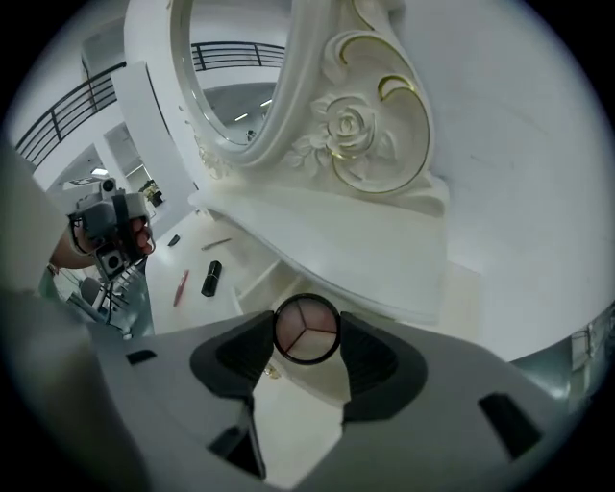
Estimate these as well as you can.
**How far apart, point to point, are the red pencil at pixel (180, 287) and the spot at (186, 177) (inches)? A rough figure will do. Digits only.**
40

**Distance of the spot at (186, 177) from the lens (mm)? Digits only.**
837

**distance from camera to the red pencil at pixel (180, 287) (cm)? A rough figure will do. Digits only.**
26

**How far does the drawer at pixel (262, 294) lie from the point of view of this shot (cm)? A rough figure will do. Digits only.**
17

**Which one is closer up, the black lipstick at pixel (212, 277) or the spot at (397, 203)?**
spot at (397, 203)

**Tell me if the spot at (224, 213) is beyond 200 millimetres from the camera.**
yep

